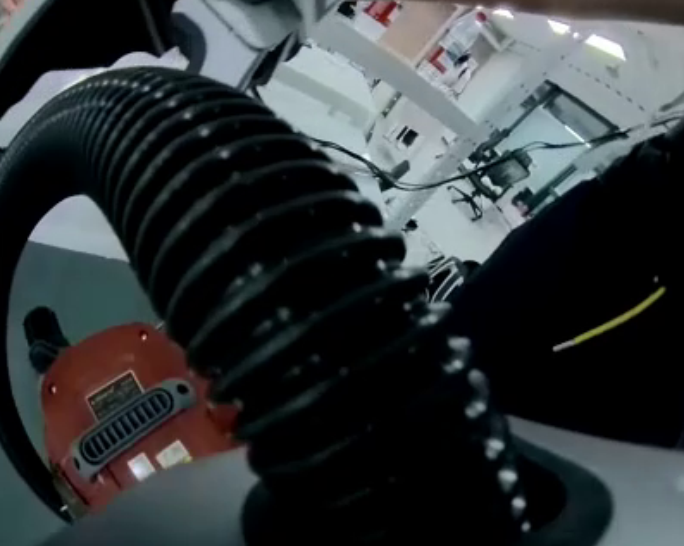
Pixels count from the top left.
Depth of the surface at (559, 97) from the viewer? Around 308.3 cm.
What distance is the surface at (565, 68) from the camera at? I'd estimate 250.1 cm.
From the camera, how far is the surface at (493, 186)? 304.0 cm or so.
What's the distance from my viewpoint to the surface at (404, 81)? Somewhere near 44.6 cm.
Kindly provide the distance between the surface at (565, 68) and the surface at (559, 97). Roughly 69.6 cm in a straight line.
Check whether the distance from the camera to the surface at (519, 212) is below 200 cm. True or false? False
